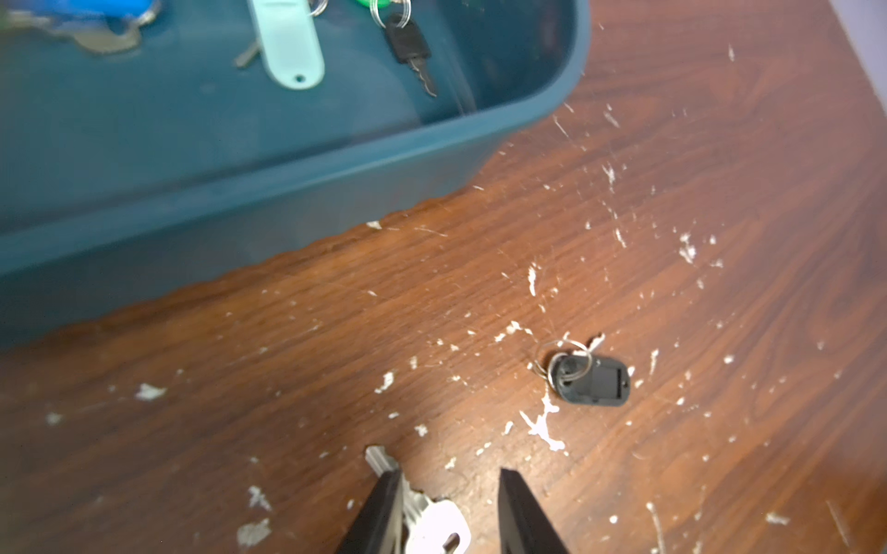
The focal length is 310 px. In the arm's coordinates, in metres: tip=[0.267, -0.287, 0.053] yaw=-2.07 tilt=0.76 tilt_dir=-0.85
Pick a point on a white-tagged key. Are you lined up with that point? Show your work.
White-tagged key: at (434, 523)
Where the gripper would land if lowered straight down: (416, 445)
Gap right in the picture: about 0.008 m
Gap up in the picture: about -0.027 m
Picture right, in the arm's axes = (cos(yaw), sin(yaw)) = (cos(-2.07), sin(-2.07)) = (-0.479, -0.878)
Picture up, in the arm's axes = (-sin(yaw), cos(yaw)) = (0.878, -0.479)
Move = gap right * picture right + gap up * picture up = 0.008 * (-0.479, -0.878) + (-0.027) * (0.878, -0.479) = (-0.028, 0.006) m
Goal = tip + move = (0.267, -0.287) + (-0.028, 0.006) = (0.239, -0.281) m
Length of the move = sqrt((-0.028)^2 + 0.006^2) = 0.029 m
Lined up (within 0.02 m)? 0.029 >= 0.02, so no
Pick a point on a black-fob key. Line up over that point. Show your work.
Black-fob key: at (592, 381)
Where the gripper would land if lowered straight down: (416, 445)
Gap right in the picture: about 0.091 m
Gap up in the picture: about 0.022 m
Picture right, in the arm's axes = (cos(yaw), sin(yaw)) = (cos(-2.07), sin(-2.07)) = (-0.479, -0.878)
Picture up, in the arm's axes = (-sin(yaw), cos(yaw)) = (0.878, -0.479)
Move = gap right * picture right + gap up * picture up = 0.091 * (-0.479, -0.878) + 0.022 * (0.878, -0.479) = (-0.024, -0.090) m
Goal = tip + move = (0.267, -0.287) + (-0.024, -0.090) = (0.243, -0.377) m
Length of the move = sqrt((-0.024)^2 + (-0.090)^2) = 0.093 m
Already lined up (within 0.02 m)? 0.093 >= 0.02, so no
